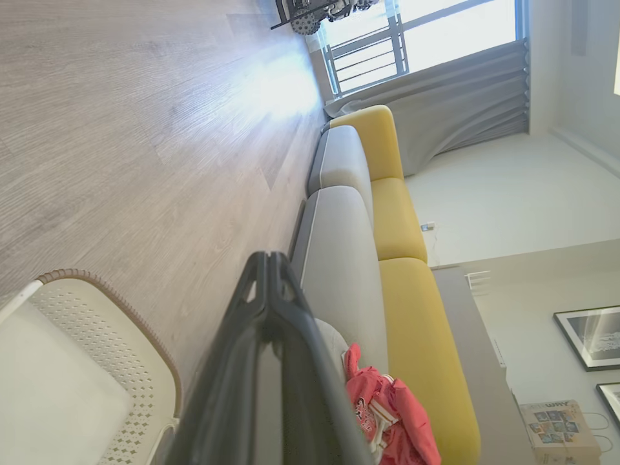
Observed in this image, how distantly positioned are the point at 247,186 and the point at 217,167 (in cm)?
21.7

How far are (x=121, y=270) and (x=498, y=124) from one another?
3920 millimetres

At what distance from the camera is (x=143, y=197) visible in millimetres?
663

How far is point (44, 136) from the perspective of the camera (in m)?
0.47

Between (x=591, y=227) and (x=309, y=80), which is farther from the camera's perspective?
(x=309, y=80)

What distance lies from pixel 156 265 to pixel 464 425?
1300 millimetres

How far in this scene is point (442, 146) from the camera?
139.70 inches

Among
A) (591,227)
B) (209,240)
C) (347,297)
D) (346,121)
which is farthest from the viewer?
(346,121)

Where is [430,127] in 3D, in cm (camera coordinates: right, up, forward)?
(128.3, 113.4, 349.0)

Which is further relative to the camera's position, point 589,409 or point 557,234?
point 557,234

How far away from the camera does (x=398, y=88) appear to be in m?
3.41

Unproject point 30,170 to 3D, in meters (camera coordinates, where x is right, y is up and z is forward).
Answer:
(-0.437, 0.097, 0.437)

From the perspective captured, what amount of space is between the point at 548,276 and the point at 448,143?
1.74 m

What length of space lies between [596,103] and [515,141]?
0.78 metres

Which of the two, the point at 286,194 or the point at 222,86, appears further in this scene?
the point at 286,194

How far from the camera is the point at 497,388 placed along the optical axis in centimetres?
161.7

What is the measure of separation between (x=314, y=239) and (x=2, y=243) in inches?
46.29

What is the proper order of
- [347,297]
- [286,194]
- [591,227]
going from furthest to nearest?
[591,227] → [286,194] → [347,297]

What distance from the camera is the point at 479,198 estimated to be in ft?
9.59

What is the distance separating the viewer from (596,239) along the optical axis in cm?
221.6

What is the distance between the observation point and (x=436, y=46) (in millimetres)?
3365

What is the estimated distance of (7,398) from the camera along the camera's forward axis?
32.6 cm

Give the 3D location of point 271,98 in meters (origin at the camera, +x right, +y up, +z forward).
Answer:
(-0.216, 0.748, 1.715)
